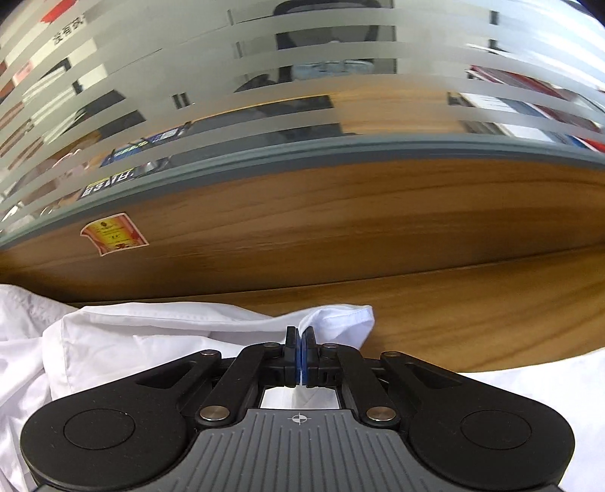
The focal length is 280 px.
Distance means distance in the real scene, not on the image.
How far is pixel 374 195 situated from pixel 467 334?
14.4 cm

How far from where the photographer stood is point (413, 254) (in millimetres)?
232

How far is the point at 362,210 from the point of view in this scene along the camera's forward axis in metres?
0.196

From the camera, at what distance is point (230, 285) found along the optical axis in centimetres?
26.0

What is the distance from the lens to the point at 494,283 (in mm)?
231

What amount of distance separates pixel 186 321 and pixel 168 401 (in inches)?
5.74

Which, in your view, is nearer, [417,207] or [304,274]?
[417,207]

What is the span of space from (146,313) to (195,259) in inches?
2.45

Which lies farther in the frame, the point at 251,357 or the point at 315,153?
the point at 315,153

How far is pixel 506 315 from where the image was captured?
0.209 m

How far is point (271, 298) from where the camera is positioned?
10.25 inches

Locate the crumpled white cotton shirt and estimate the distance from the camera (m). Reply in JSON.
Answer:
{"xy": [151, 340], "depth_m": 0.202}

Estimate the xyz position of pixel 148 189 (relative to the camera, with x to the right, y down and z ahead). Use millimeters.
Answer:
(-106, -52, 173)

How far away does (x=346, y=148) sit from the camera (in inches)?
6.43

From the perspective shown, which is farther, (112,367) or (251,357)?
(112,367)

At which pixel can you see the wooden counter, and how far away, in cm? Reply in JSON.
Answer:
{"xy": [472, 302], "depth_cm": 22.5}

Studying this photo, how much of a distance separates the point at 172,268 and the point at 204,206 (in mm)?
83

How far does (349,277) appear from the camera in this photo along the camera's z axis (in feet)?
0.839

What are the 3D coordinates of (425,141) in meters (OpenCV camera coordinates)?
(0.082, -0.080, 0.161)
